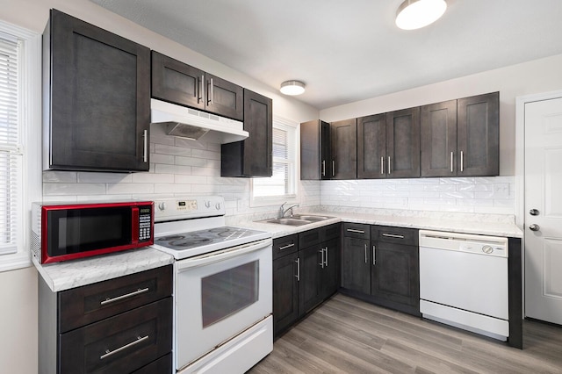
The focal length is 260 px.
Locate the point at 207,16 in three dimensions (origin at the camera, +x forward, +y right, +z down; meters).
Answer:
(1.91, -0.54, -1.26)

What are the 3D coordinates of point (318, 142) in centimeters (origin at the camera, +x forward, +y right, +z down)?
(354, 51, -61)

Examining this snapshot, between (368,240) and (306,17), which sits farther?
(368,240)

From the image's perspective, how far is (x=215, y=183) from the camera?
8.54ft

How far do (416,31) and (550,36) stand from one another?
1194 mm

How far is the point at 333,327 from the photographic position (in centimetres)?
255

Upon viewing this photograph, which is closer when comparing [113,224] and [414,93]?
[113,224]

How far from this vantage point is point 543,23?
201cm

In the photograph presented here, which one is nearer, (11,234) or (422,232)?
(11,234)

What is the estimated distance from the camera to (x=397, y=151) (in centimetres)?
312

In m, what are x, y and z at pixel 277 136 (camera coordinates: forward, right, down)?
(3.49, -0.05, -0.68)

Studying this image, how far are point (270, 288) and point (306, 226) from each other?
742 millimetres

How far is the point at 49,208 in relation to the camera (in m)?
1.29

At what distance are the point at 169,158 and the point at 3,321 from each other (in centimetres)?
139

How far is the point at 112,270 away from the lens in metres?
1.25

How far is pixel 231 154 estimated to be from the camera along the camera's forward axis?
8.37 feet

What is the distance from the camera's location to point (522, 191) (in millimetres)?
2682

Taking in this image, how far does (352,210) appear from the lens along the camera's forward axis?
3.85 metres

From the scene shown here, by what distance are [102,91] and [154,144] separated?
2.03 feet

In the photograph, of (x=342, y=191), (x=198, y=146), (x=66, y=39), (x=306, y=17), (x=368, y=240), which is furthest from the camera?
(x=342, y=191)

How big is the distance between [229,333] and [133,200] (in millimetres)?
1195

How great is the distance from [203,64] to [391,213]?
9.51ft

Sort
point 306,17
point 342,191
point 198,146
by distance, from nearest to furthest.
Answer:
point 306,17 → point 198,146 → point 342,191
